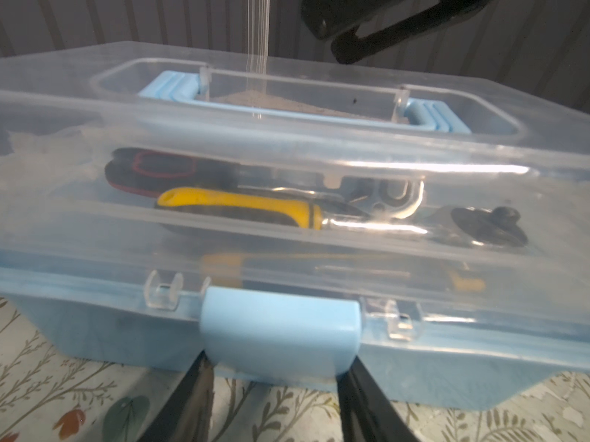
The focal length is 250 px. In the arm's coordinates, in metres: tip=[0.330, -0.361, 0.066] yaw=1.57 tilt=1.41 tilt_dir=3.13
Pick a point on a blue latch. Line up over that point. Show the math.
Blue latch: at (280, 329)
Spot straight below the gripper: (273, 365)
Offset right in the image ≈ 0.000 m
Offset up in the image ≈ -0.008 m (as if seen from straight overhead; perspective puts the point's pixel above the landing spot)
Image right, in the arm's axes = (cos(yaw), sin(yaw)) = (cos(1.57), sin(1.57)) = (0.001, 1.000)
Image up, in the arm's axes = (-sin(yaw), cos(yaw)) = (-1.000, 0.001)
Move = offset right * image right + offset up * image up = 0.000 * (0.001, 1.000) + (-0.008) * (-1.000, 0.001) = (0.008, 0.000) m
Goal = tip + move = (0.330, -0.361) + (0.008, 0.000) = (0.338, -0.361) m
Distance to move = sqrt(0.008^2 + 0.000^2) = 0.008 m
Lined up already (within 0.02 m)? 0.008 < 0.02, so yes
